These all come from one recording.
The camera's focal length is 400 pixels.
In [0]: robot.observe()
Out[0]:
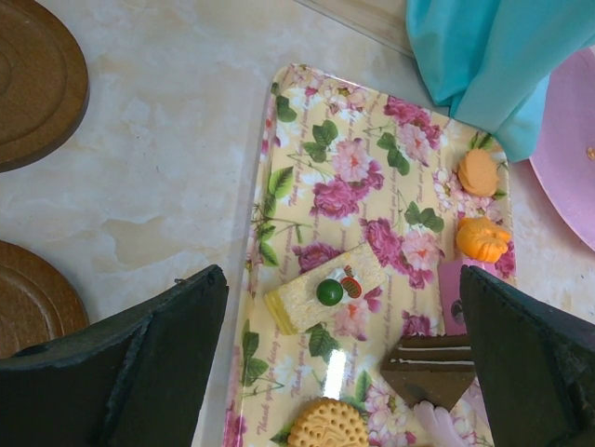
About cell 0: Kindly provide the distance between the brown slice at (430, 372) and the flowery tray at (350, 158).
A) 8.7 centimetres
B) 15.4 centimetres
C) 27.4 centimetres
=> B
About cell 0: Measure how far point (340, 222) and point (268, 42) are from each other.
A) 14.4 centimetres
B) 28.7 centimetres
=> A
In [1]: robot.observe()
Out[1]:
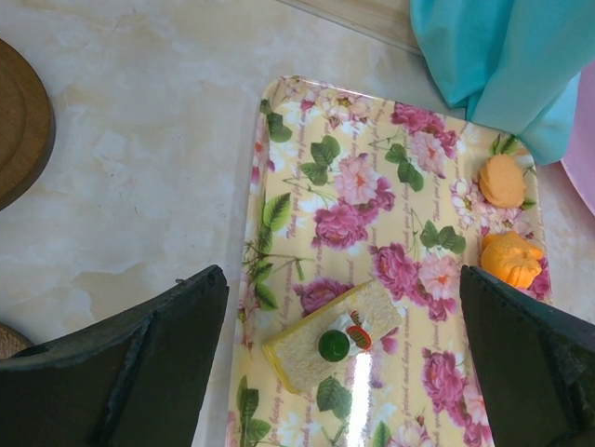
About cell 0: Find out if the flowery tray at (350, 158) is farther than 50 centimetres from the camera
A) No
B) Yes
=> A
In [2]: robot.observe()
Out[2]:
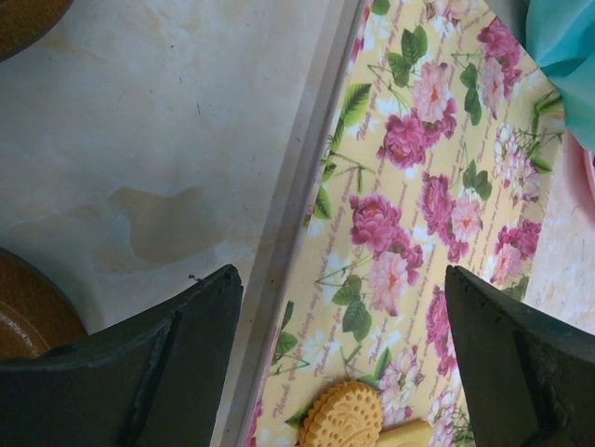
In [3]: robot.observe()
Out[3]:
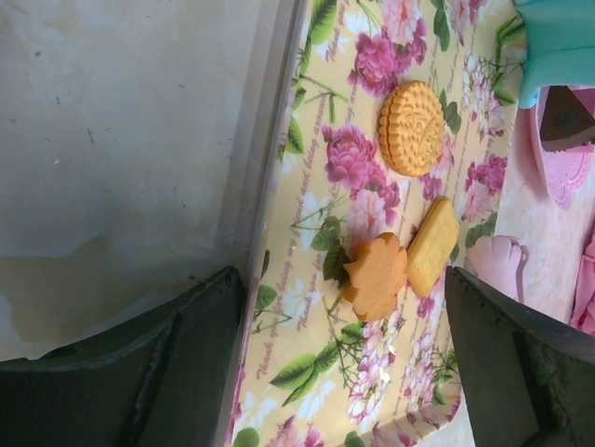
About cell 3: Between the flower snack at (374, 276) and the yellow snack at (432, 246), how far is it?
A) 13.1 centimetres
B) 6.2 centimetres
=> B
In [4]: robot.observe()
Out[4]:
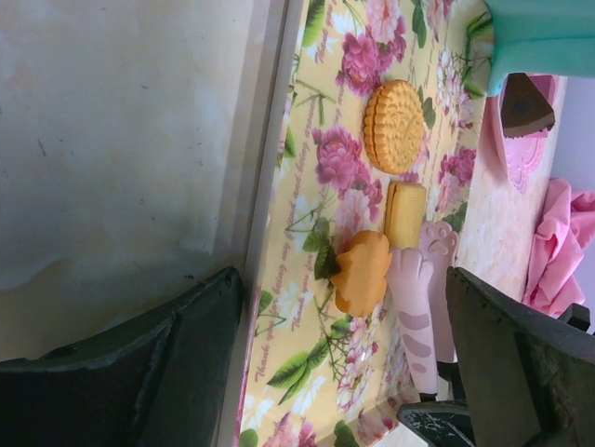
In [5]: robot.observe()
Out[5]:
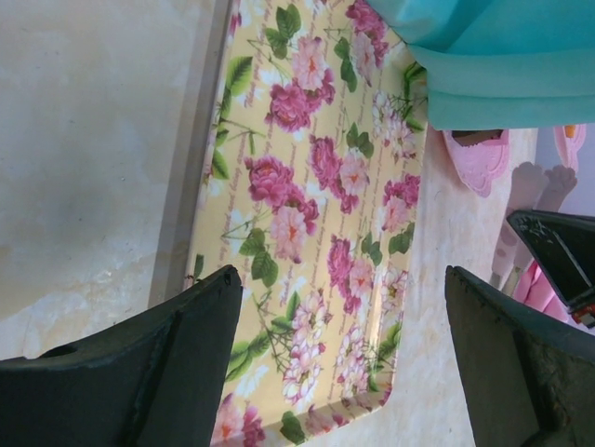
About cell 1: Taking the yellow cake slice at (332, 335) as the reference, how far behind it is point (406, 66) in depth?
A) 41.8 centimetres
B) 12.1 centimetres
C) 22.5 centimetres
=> B
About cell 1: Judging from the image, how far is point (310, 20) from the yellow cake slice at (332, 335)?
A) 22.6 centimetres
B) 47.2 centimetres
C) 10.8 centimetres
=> A
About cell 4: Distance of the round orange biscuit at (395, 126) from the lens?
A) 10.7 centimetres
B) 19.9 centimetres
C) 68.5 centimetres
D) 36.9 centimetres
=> B
